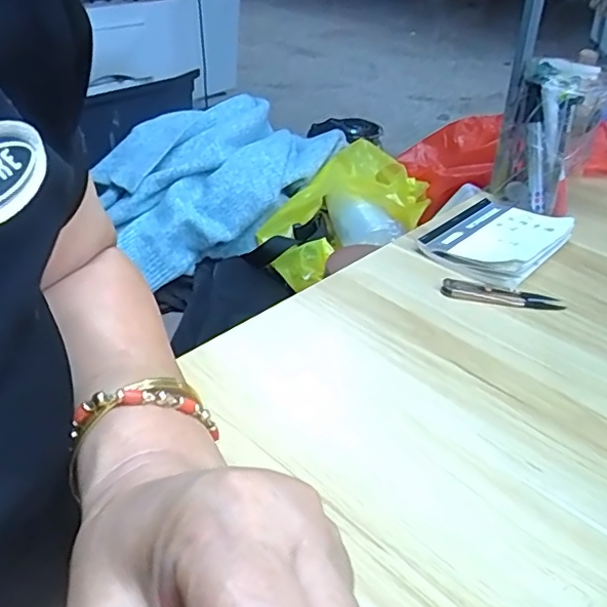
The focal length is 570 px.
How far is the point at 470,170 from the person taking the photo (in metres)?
0.719

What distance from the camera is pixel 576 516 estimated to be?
0.326m

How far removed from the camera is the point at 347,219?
28.96 inches

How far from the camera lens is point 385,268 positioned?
0.534 meters

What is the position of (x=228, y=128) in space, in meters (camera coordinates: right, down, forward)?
(-0.101, -0.235, 0.773)

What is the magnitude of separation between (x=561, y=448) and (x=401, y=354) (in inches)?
4.91

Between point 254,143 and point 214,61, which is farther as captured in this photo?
point 214,61

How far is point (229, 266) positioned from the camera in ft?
2.281

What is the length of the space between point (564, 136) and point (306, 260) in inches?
11.98

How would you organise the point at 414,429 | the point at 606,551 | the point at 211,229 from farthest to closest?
the point at 211,229 > the point at 414,429 > the point at 606,551

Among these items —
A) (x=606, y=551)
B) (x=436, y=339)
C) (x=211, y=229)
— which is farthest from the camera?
(x=211, y=229)

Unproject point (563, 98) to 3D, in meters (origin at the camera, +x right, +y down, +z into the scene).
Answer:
(0.257, -0.202, 0.568)

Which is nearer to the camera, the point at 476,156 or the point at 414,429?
the point at 414,429

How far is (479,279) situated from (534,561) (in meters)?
0.263

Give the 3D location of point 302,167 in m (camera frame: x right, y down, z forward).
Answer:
(-0.001, -0.184, 0.780)

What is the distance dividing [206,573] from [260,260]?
24.10 inches

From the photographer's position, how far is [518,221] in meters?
0.580

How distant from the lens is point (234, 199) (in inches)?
28.66

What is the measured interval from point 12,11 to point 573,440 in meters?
0.373

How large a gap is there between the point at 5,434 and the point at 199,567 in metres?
0.087

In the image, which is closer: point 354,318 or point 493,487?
point 493,487

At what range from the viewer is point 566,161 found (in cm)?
59.1

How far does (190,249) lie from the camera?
2.415ft
